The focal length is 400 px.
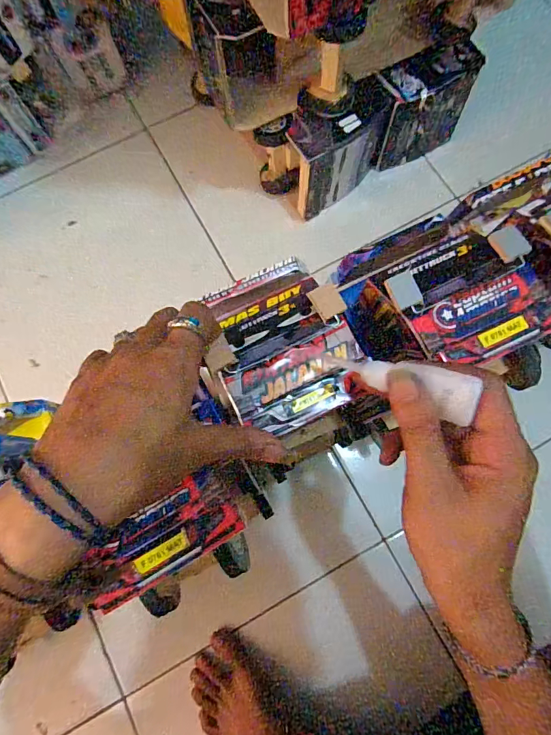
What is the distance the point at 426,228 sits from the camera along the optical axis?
35.6cm

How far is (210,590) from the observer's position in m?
0.550

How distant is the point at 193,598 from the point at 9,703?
25.6cm

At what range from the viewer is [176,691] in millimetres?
532

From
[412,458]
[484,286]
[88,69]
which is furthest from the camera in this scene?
[88,69]

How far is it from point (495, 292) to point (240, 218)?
0.475m

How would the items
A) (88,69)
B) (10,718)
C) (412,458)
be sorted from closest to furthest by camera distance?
(412,458)
(10,718)
(88,69)

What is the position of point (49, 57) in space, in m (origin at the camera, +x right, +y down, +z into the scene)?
(-0.342, -0.471, 0.608)

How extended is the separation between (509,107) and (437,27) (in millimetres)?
478

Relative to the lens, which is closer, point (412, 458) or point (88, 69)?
point (412, 458)

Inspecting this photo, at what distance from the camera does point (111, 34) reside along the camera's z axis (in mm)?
626

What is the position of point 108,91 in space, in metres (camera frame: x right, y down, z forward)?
(-0.285, -0.471, 0.684)

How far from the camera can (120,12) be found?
608 millimetres

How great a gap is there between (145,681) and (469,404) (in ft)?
1.877

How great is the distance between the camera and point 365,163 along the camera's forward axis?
0.636 metres

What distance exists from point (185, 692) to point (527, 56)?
128.5cm

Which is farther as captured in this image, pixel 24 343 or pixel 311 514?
pixel 24 343

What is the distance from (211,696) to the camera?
19.86 inches

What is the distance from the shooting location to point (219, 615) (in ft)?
1.771

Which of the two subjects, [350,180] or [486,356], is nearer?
[486,356]

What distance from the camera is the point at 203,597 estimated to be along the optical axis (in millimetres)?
547

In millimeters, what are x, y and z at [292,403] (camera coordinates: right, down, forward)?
(11, 24, 271)

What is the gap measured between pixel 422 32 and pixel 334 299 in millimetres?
503
